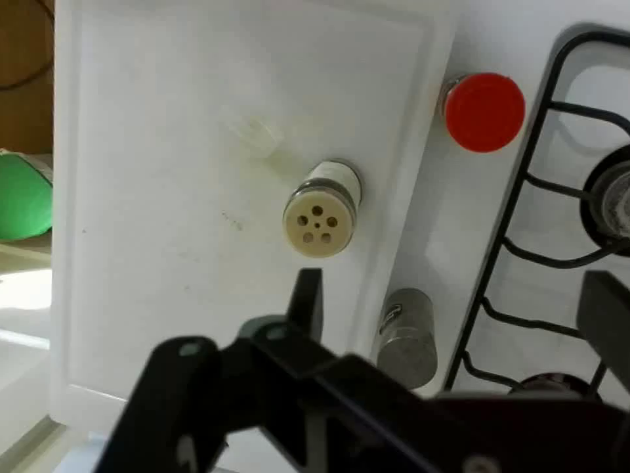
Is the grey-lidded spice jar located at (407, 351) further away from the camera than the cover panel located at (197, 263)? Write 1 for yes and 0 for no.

0

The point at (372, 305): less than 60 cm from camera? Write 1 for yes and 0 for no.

1

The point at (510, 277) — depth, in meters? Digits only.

0.415

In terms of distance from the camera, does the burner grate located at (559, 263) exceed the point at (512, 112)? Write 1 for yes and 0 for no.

1

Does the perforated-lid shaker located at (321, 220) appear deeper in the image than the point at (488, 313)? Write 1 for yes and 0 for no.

0

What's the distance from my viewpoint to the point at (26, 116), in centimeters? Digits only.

148.5

